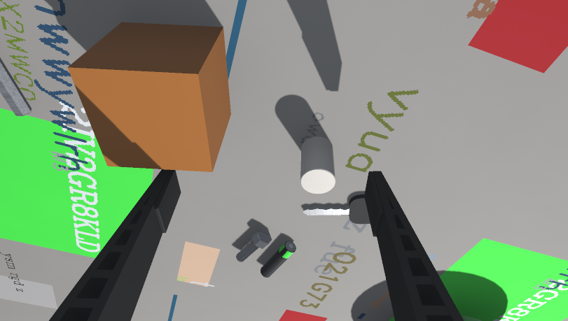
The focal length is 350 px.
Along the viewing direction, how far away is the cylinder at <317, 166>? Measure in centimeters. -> around 19.1 cm
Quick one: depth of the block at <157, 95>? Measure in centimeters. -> around 14.1 cm
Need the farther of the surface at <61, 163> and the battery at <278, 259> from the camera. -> the battery at <278, 259>
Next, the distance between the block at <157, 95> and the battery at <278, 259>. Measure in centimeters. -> around 18.1 cm
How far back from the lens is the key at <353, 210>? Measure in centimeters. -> around 24.8 cm
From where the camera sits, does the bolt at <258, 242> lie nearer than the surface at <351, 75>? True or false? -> false
